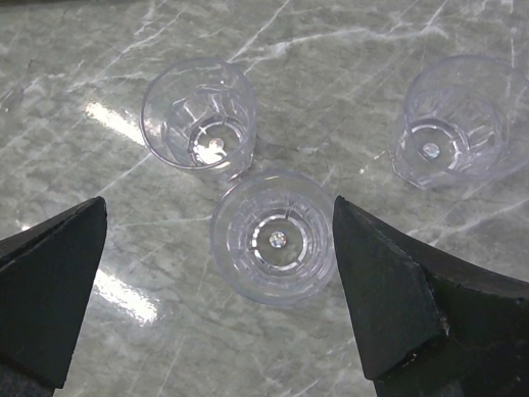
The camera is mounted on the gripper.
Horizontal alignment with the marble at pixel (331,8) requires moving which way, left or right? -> right
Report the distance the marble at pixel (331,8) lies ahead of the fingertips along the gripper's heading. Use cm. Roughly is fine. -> 28
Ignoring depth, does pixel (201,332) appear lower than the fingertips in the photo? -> yes
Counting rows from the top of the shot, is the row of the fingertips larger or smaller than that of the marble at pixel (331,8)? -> larger
